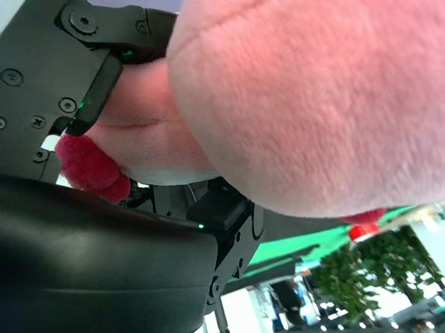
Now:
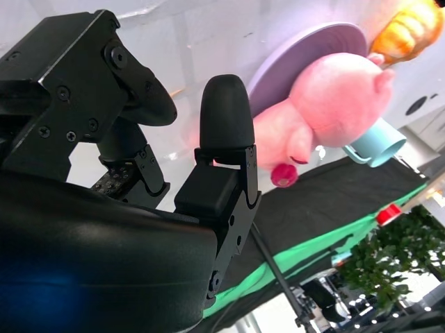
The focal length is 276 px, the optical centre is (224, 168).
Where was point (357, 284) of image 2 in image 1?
[328, 291]
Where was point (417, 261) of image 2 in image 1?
[393, 279]
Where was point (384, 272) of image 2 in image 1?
[358, 284]
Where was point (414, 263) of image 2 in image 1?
[389, 281]
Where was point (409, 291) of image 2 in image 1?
[378, 307]
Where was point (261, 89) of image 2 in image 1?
out of view
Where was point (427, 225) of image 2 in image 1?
[411, 245]
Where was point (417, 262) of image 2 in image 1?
[393, 281]
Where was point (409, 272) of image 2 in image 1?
[382, 288]
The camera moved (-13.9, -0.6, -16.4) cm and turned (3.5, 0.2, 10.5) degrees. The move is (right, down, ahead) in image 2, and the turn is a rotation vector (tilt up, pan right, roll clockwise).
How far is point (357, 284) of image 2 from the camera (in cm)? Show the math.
Same point in image 1: (328, 291)
Lens distortion: small
Without the rotation = (328, 291) rotated by (-3.5, -0.2, -10.5) degrees = (353, 290)
Parallax in y = 290 - 284 = 6 px, too small to triangulate
Depth ≈ 333.0 cm
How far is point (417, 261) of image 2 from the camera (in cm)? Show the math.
Same point in image 1: (393, 279)
Lens distortion: small
Without the rotation = (393, 279) rotated by (-3.5, -0.2, -10.5) degrees = (415, 265)
Parallax in y = 265 - 261 = 4 px, too small to triangulate
Depth ≈ 313.5 cm
